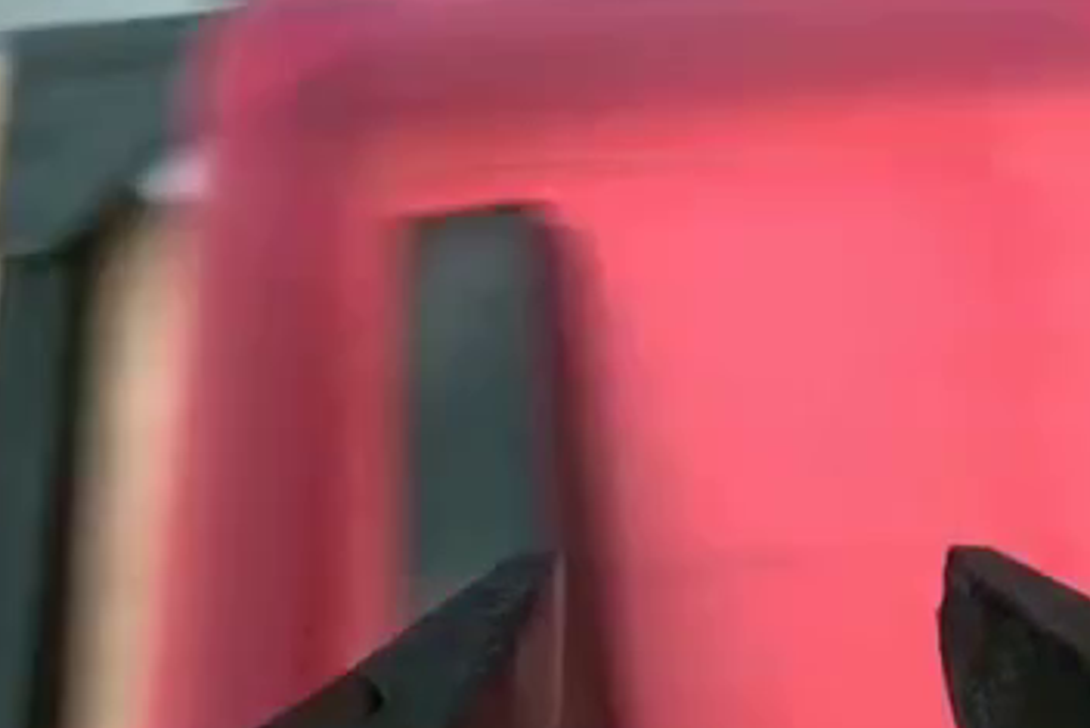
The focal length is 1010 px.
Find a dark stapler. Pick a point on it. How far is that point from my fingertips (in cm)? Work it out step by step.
Where the fingertips would meet: at (744, 577), depth: about 11.0 cm
Dark stapler: at (481, 422), depth: about 18.6 cm
Forward = object depth - fingertip depth = 18.6 - 11.0 = 7.6 cm
Right of the fingertips: about -4.1 cm
Down from the fingertips: about -1.5 cm
Distance = sqrt(forward^2 + right^2 + down^2) = sqrt(7.6^2 + (-4.1)^2 + (-1.5)^2) = 8.8 cm
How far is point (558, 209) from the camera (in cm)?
24.4
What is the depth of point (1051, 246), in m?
0.235
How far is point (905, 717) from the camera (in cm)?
21.6
